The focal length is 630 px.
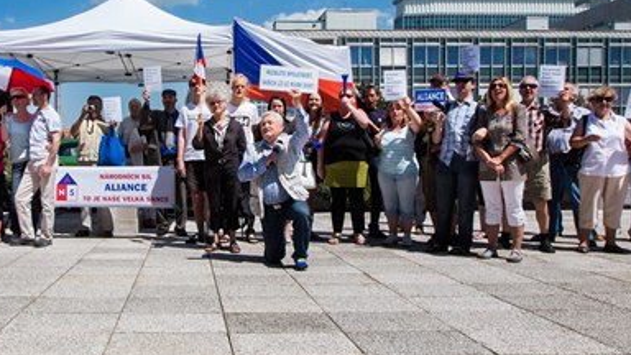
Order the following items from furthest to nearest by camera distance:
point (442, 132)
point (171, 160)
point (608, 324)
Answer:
point (171, 160) > point (442, 132) > point (608, 324)

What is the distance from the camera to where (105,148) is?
9.03 meters

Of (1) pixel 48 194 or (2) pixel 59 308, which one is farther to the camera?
(1) pixel 48 194

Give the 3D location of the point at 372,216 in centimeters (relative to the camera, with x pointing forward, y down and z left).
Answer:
(866, 51, -75)

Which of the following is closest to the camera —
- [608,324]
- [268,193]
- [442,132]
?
[608,324]

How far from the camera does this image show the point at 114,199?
8.65m

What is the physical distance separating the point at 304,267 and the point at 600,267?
9.90 feet

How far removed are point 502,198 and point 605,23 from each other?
69361mm

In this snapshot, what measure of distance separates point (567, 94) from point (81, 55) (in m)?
7.96

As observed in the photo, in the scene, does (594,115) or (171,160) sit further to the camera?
(171,160)

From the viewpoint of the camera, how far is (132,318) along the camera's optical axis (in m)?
4.29

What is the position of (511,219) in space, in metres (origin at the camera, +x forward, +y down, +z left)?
(6.98, 0.43, -2.06)

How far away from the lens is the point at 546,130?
779 centimetres

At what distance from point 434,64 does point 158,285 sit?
5167 centimetres

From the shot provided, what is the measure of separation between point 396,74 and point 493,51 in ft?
162

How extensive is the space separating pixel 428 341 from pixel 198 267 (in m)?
3.08

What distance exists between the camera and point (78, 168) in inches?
338

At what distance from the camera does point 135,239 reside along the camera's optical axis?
862 cm

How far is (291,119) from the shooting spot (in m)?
8.59

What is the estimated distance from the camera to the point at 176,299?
4.88 meters

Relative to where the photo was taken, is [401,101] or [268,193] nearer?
[268,193]

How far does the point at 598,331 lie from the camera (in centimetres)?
426

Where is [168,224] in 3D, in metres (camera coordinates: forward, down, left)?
(9.40, 0.70, 2.21)
